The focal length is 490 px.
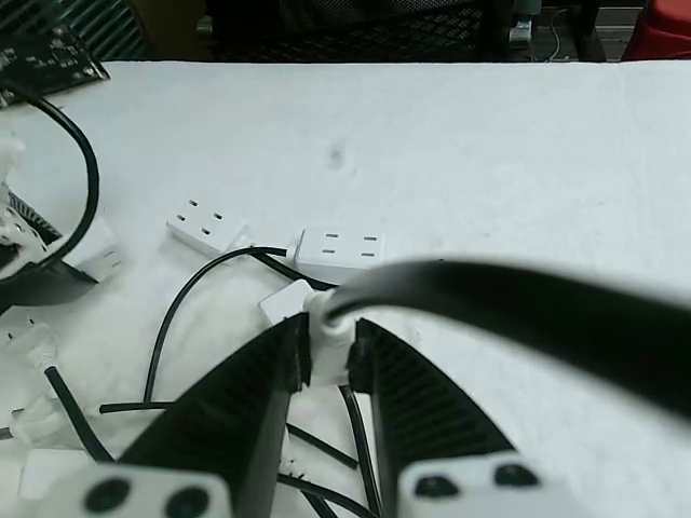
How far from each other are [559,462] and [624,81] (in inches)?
11.62

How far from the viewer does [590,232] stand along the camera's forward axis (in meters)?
0.28

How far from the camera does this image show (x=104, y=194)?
0.36 meters

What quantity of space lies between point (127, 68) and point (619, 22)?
1.31 meters

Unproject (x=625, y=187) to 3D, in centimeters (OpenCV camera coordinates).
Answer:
(17.3, -3.9, 29.8)

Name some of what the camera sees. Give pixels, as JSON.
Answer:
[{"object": "white plug", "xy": [326, 334]}, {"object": "thick black cable", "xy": [518, 297]}]

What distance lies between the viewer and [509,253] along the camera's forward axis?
27.7 cm

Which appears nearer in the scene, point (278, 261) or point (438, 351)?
point (438, 351)

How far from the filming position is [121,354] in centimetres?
26.8

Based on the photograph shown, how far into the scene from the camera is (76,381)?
0.860 ft

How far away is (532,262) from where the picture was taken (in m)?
0.27

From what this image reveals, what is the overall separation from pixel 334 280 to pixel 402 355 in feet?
0.51

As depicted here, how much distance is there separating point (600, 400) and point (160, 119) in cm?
37.3

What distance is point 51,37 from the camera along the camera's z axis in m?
0.44

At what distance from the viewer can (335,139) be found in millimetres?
362

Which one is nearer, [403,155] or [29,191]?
[403,155]

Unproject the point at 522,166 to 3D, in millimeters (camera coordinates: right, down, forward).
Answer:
(119, -56, 320)

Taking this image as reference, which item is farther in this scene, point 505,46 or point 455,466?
point 505,46
